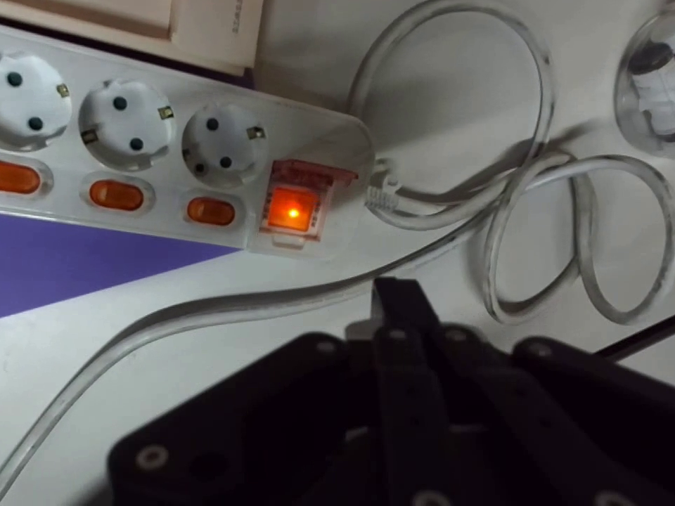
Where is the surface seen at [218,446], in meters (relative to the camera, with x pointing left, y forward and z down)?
(0.021, 0.088, 0.033)

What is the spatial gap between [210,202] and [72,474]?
0.608 feet

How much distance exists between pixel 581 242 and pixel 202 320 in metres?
0.264

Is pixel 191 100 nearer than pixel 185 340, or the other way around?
pixel 191 100

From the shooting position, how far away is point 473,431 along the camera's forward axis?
0.324 ft

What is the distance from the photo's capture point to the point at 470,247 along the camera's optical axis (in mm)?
348

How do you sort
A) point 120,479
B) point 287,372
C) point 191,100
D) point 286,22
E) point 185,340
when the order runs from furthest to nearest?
1. point 185,340
2. point 286,22
3. point 191,100
4. point 287,372
5. point 120,479

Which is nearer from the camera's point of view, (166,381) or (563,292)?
(166,381)

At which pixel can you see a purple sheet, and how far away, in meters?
[29,267], 0.250 meters

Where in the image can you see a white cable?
[183, 318]

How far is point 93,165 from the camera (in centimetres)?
21.3

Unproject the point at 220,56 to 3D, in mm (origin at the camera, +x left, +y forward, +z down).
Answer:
(53, 229, -88)

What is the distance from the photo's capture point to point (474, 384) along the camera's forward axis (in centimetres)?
10.5

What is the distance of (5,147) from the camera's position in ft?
0.670

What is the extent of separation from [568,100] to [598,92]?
2.5 centimetres

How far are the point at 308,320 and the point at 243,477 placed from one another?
0.755 feet

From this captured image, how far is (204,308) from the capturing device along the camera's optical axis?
29.1cm

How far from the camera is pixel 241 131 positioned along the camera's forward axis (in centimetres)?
24.9

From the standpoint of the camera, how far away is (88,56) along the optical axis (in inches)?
7.97
